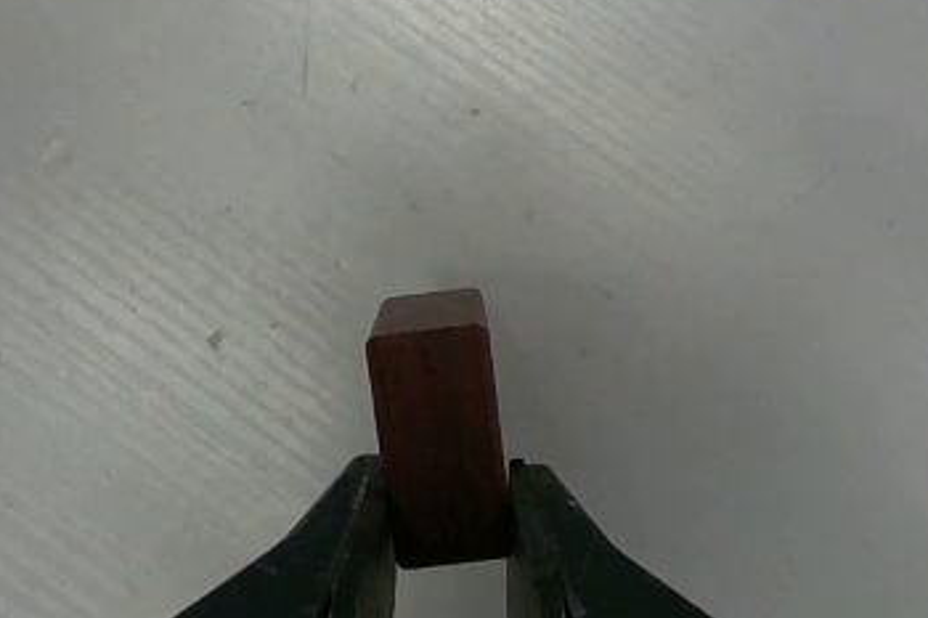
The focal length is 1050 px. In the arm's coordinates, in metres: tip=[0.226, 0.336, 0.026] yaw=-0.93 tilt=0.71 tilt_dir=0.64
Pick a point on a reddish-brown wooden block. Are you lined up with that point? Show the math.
Reddish-brown wooden block: pixel (430, 396)
Going straight down, the gripper lands at: (449, 484)
Error right in the picture ≈ -0.002 m
Error up in the picture ≈ 0.016 m
Picture right, in the arm's axes = (cos(yaw), sin(yaw)) = (cos(-0.93), sin(-0.93)) = (0.598, -0.802)
Picture up, in the arm's axes = (-sin(yaw), cos(yaw)) = (0.802, 0.598)
Move = error right * picture right + error up * picture up = -0.002 * (0.598, -0.802) + 0.016 * (0.802, 0.598) = (0.012, 0.011) m
Goal = tip + move = (0.226, 0.336) + (0.012, 0.011) = (0.238, 0.347) m
Length of the move = sqrt(0.012^2 + 0.011^2) = 0.016 m
Lined up (within 0.02 m)? 0.016 < 0.02, so yes
